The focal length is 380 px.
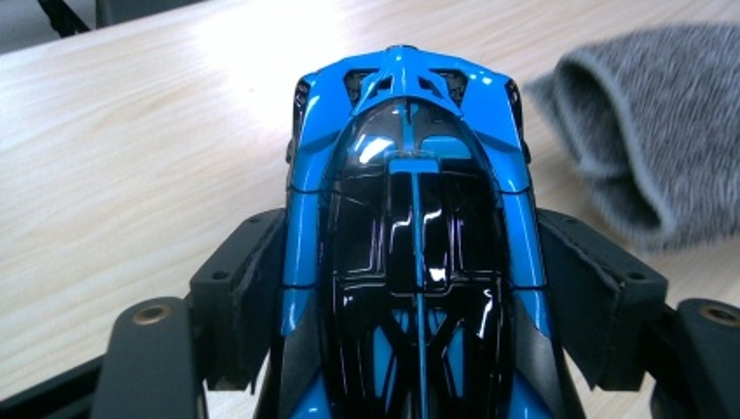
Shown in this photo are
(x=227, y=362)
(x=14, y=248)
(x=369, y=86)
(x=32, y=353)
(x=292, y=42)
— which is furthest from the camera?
(x=292, y=42)

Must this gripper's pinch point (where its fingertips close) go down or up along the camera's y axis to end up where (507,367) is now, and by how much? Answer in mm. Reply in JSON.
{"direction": "down", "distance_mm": 21}

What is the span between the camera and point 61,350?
170mm

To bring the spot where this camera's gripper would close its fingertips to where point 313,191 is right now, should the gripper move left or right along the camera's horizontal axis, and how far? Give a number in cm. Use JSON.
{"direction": "left", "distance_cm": 2.3}

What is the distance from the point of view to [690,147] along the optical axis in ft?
0.549

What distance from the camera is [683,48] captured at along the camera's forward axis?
0.587 ft

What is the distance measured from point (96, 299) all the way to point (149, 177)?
0.075 metres

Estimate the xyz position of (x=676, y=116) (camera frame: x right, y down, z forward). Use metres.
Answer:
(0.139, -0.043, 0.171)

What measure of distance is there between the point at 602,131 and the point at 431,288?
16.6 centimetres

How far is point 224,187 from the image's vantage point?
0.222m

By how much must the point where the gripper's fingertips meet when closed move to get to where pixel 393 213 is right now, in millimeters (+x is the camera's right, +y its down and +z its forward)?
(-5, -7, -36)

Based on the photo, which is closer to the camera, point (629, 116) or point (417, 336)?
point (417, 336)

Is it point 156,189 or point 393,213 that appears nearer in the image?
point 393,213

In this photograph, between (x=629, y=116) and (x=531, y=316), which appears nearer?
(x=531, y=316)

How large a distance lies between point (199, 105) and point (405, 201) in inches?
9.04

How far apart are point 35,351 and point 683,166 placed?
30.0 centimetres

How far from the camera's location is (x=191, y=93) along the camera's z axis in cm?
26.5

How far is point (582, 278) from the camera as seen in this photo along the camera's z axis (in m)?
0.070

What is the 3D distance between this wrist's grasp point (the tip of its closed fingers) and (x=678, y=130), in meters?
0.147

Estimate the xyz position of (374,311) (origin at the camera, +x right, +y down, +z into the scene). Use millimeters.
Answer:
(1, 19, 70)

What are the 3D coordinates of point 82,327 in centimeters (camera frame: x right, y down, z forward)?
(-13.4, 5.5, 17.6)

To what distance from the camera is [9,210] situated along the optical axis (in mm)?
207

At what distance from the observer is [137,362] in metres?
0.051

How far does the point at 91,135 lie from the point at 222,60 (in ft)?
0.341

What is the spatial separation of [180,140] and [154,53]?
0.098 meters

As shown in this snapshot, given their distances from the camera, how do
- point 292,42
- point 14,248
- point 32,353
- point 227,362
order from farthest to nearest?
1. point 292,42
2. point 14,248
3. point 32,353
4. point 227,362

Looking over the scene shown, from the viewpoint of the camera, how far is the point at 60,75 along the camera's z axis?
0.879ft
